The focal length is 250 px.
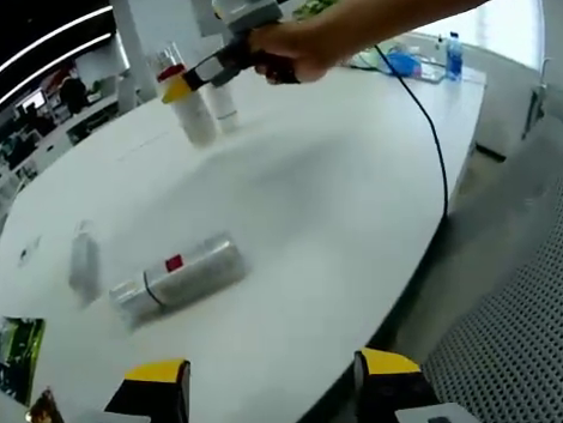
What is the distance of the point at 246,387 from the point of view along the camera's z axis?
5.42 inches

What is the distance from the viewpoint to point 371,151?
33.6cm

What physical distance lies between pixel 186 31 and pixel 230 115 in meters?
2.849

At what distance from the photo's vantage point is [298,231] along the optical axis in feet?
0.783

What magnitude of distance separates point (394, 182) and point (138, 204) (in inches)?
13.35

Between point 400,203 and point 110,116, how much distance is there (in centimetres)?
282.8

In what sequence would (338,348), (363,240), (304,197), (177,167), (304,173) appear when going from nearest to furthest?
(338,348) < (363,240) < (304,197) < (304,173) < (177,167)

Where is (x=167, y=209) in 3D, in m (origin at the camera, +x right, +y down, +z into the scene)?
(-0.144, -0.005, 0.298)

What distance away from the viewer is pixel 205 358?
0.156m

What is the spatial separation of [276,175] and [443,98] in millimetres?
562

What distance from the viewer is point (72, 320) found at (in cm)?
18.4

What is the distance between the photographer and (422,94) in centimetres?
55.8

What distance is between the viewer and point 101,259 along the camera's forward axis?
0.248 metres

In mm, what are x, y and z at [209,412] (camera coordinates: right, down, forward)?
(-47, 132, 124)

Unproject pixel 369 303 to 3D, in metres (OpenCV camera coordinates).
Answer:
(0.067, 0.068, 0.174)

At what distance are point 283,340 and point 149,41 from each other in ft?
9.902

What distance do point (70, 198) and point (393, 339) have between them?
1.954ft

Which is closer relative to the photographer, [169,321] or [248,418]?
[248,418]

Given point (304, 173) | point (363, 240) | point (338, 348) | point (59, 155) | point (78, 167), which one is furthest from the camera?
point (59, 155)

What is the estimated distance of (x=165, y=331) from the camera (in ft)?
0.573

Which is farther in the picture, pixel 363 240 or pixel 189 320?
pixel 363 240

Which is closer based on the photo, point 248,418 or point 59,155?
point 248,418

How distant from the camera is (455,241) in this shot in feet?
0.674
